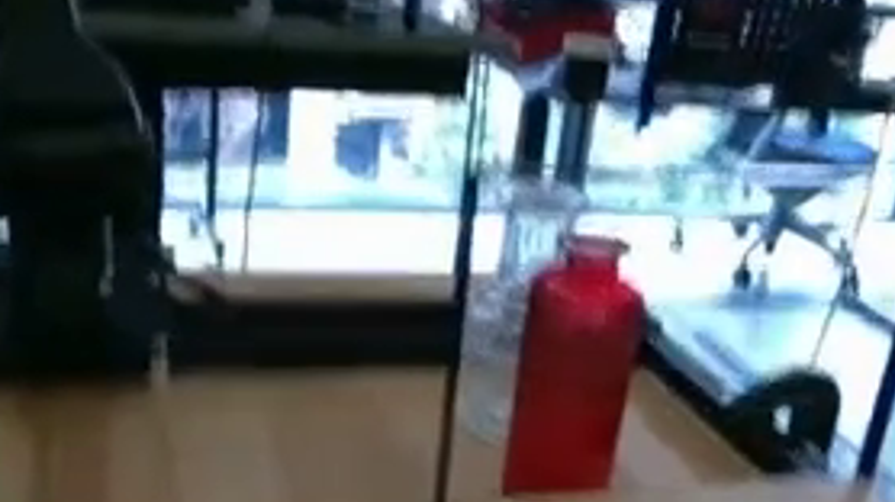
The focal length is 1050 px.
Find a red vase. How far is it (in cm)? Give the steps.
Position in the image: (584, 329)
Endpoints: (519, 360), (630, 377)
Apparent span = sqrt((630 - 519)^2 + (377 - 360)^2) = 112 px
True span: about 5.2 cm
Depth = focal length * true span / apparent span = 1050 * 5.2 / 112 = 48.8 cm
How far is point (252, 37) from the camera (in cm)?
94.2
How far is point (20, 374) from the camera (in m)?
0.598
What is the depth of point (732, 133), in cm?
355.2
